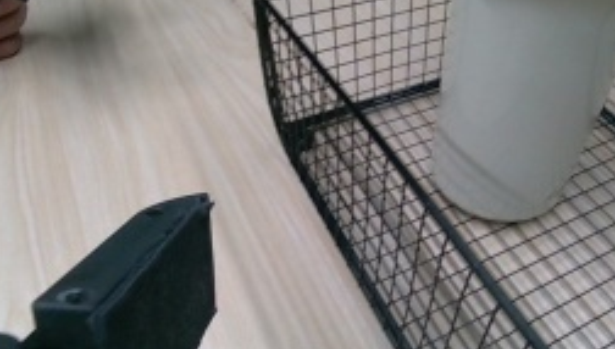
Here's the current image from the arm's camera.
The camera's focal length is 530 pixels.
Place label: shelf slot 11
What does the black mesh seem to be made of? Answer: It seems to be made of metal wire.
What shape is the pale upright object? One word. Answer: Cylindrical
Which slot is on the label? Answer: Shelf slot 11
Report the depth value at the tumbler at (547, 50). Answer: 19.7 cm
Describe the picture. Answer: A black wire basket holding a pale grey cylindrical object sits on a light wood-grain surface, with a black gripper part in the lower left.
